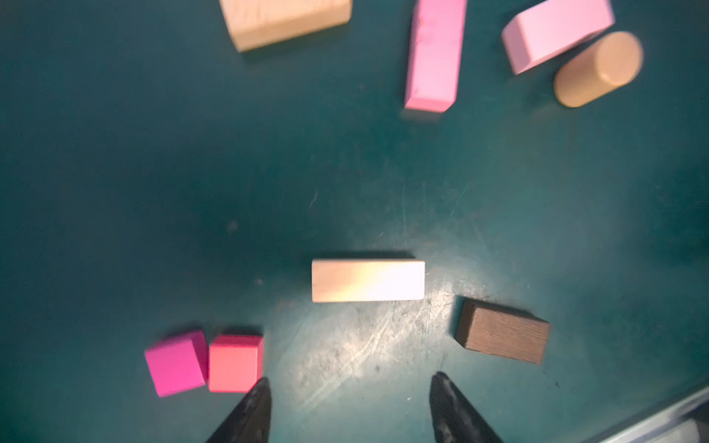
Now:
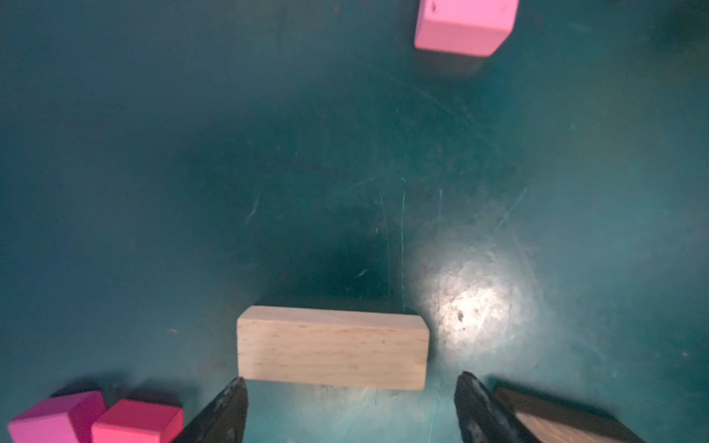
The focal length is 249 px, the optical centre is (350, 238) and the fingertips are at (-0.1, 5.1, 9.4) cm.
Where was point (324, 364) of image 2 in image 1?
[365, 287]
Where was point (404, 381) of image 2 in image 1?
[412, 295]
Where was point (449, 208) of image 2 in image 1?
[429, 194]
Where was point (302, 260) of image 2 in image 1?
[345, 228]
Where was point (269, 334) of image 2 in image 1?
[331, 271]
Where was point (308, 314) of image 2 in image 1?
[352, 260]
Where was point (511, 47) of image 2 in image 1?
[454, 107]
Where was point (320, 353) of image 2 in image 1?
[362, 280]
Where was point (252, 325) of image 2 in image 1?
[321, 266]
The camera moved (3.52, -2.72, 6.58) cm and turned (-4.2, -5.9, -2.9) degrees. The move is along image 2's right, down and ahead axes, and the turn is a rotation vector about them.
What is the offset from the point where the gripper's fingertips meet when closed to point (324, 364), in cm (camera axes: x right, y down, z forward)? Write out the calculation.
In image 1: (365, 287)
Lens distortion: small
Corrected for the turn = (365, 287) rotated by (4.2, 5.9, 2.9) degrees = (389, 270)
Disparity in y = 270 - 364 = -94 px
Pixels from centre = 270 - 238 = 32 px
Depth = (focal length * move down - pixels from centre * move ahead) / disparity = (249 * (-2.72) - 32 * 6.58) / (-94) = (-677.28 - 210.56) / (-94) = -887.84 / (-94) = 9.4 cm
Right of the camera ~ -1.0 cm
Down from the camera ~ 4.5 cm
Offset = (right, down, depth) - fingertips = (-1.0, 4.5, 9.4) - (-0.1, 5.1, 9.4) = (-0.9, -0.6, 0.0) cm
Is that point where the fingertips would close? yes
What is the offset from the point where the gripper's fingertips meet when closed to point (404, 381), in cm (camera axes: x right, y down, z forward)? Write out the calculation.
In image 1: (412, 295)
Lens distortion: small
Corrected for the turn = (412, 295) rotated by (4.2, 5.9, 2.9) degrees = (436, 281)
Disparity in y = 281 - 381 = -100 px
Pixels from centre = 281 - 238 = 43 px
Depth = (focal length * move down - pixels from centre * move ahead) / disparity = (249 * (-2.72) - 43 * 6.58) / (-100) = (-677.28 - 282.94) / (-100) = -960.22 / (-100) = 9.6 cm
Right of the camera ~ 2.1 cm
Down from the camera ~ 5.1 cm
Offset = (right, down, depth) - fingertips = (2.1, 5.1, 9.6) - (-0.1, 5.1, 9.4) = (2.2, 0.0, 0.2) cm
Is that point where the fingertips would close? maybe
